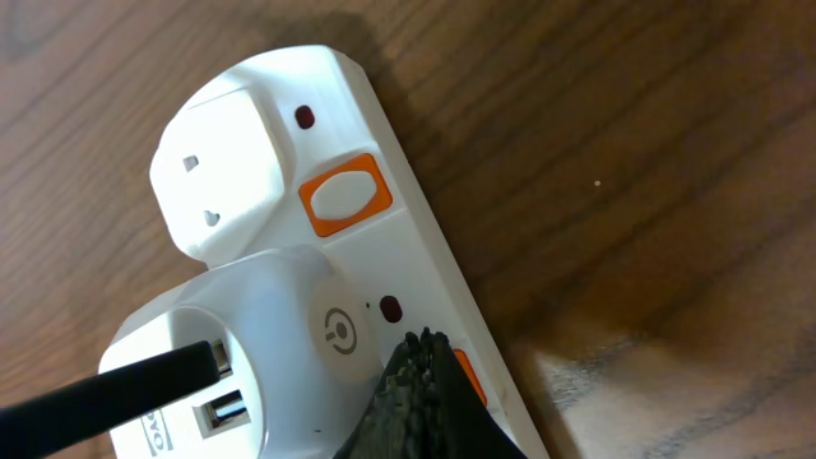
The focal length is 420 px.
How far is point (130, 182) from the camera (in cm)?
18.0
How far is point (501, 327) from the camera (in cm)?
11.5
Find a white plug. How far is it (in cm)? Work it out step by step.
Location: (217, 174)
Opposite edges: (193, 106), (246, 247)
Apparent size = sqrt((246 - 193)**2 + (247 - 106)**2) = 151 px
Actual size ~ 4.5 cm
Depth = focal length * actual size / apparent size = 420 * 4.5 / 151 = 12.5 cm
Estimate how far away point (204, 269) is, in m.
0.164
